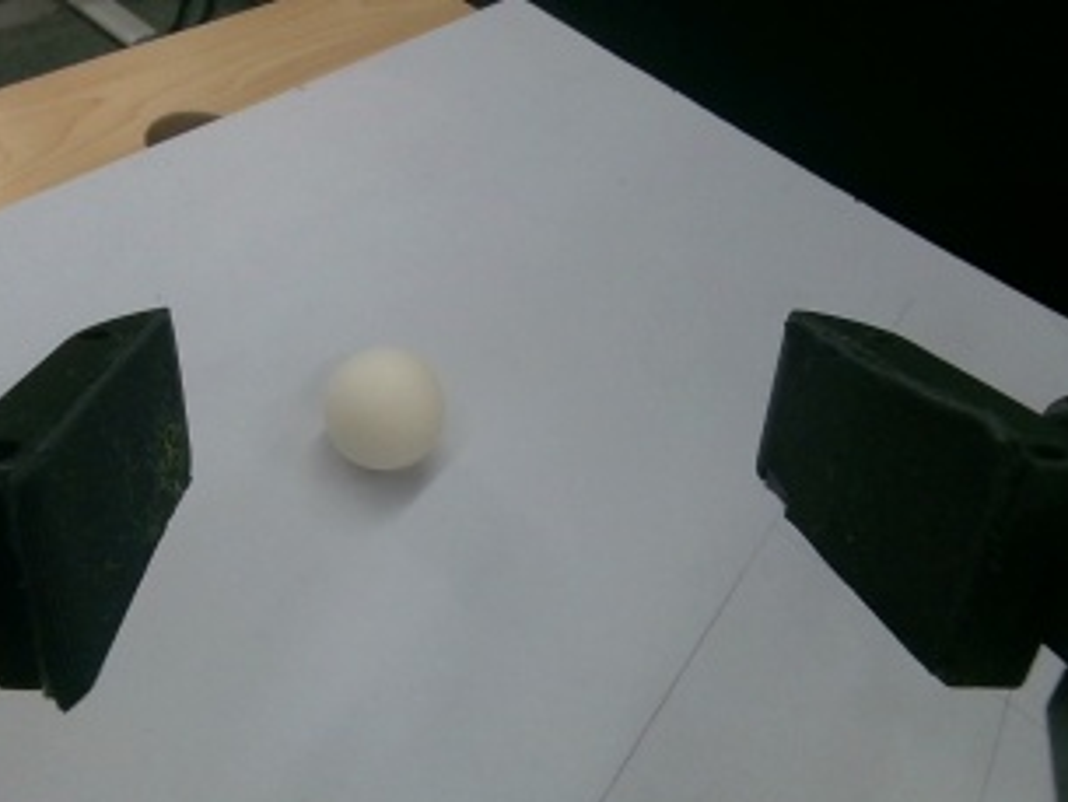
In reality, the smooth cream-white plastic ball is 37 mm wide.
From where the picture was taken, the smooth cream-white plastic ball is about 234 mm away.
